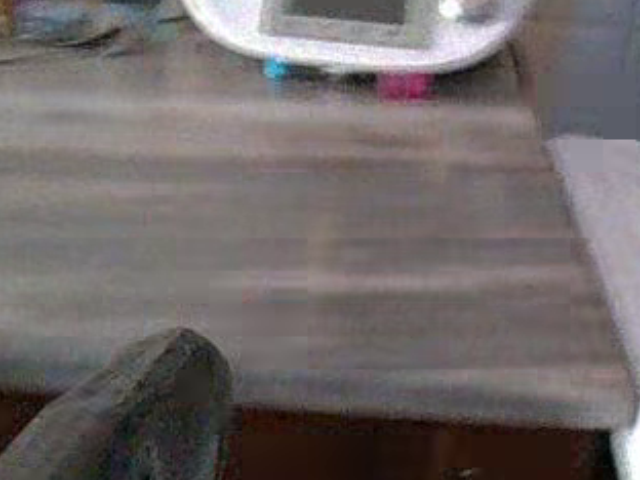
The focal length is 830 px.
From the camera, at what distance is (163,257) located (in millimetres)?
359

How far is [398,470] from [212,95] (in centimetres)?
35.0

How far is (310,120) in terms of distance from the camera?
0.551m

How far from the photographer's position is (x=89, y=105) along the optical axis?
55.4cm

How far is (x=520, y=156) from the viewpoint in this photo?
504 millimetres

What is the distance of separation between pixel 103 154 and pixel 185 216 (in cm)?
9.8

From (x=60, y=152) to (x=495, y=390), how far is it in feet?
0.947

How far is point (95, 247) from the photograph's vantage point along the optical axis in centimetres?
36.6

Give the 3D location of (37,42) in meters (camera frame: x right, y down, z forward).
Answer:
(-0.214, -0.151, 0.702)

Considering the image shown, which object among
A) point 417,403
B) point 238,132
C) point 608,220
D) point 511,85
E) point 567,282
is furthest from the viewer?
point 511,85

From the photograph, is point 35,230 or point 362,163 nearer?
point 35,230

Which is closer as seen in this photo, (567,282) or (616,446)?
(616,446)

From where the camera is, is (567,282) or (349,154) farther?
(349,154)

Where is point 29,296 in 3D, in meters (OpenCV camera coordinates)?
(-0.106, 0.022, 0.327)

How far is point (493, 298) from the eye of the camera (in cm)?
33.3

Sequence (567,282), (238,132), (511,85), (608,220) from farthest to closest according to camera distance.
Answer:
(511,85) > (238,132) > (608,220) > (567,282)

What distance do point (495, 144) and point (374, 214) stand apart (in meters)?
0.149

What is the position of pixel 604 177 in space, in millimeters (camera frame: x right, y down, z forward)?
(171, -38, 492)

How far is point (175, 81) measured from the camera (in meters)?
0.622

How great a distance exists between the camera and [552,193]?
0.446m

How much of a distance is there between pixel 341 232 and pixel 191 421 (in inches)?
11.86

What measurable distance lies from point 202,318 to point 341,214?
0.383 feet

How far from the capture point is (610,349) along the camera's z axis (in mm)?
297
